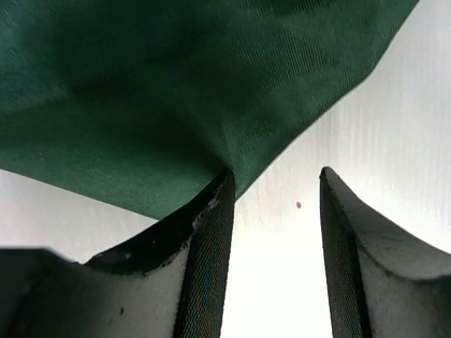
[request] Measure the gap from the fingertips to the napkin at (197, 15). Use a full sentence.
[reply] From the fingertips, the distance to the napkin at (197, 15) comes to 6.0 centimeters.
